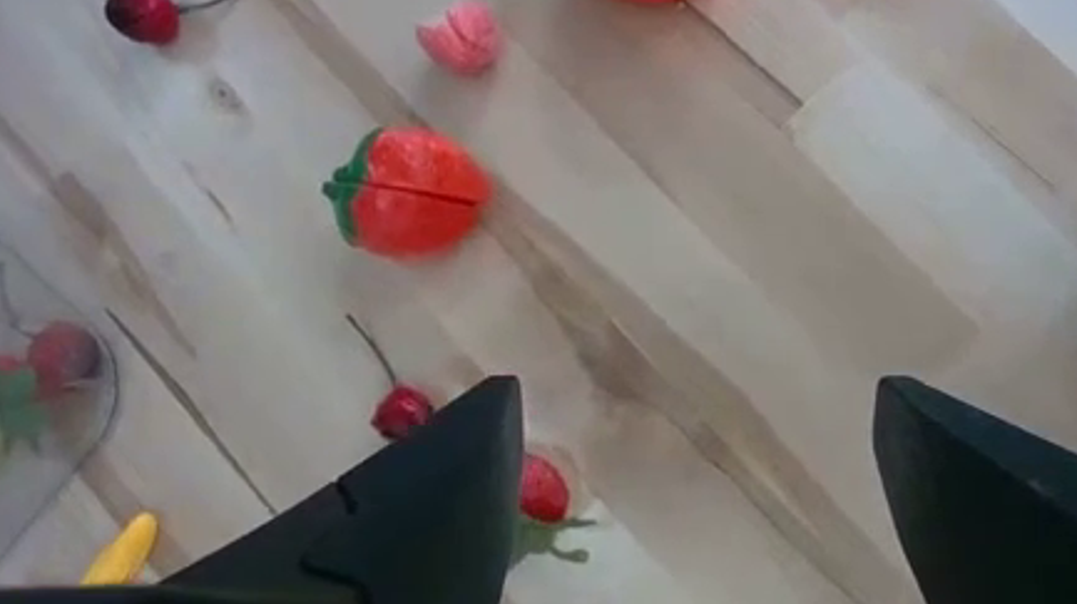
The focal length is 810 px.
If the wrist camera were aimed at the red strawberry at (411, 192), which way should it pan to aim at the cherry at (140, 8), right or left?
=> Left.
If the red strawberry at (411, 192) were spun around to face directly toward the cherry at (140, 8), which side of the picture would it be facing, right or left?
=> Left.
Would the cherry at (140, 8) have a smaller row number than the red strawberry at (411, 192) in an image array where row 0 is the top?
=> Yes.
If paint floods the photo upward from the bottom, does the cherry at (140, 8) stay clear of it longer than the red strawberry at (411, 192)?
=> Yes.
